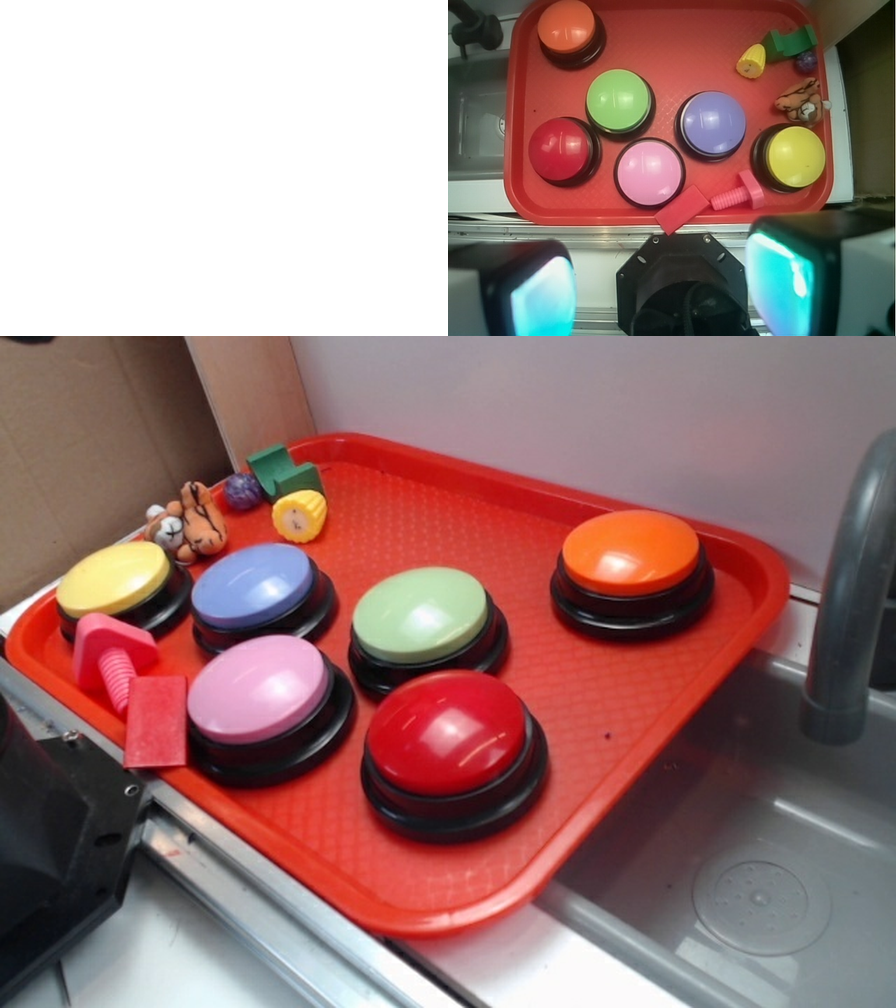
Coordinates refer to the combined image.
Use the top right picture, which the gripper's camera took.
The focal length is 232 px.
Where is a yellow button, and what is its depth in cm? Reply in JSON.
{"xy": [794, 156], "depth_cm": 25.3}
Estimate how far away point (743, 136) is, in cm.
26.5
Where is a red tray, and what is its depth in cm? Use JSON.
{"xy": [679, 49], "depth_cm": 29.5}
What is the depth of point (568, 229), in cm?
28.0
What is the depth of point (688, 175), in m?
0.286
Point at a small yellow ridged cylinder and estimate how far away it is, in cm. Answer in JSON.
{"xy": [750, 61], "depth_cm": 26.8}
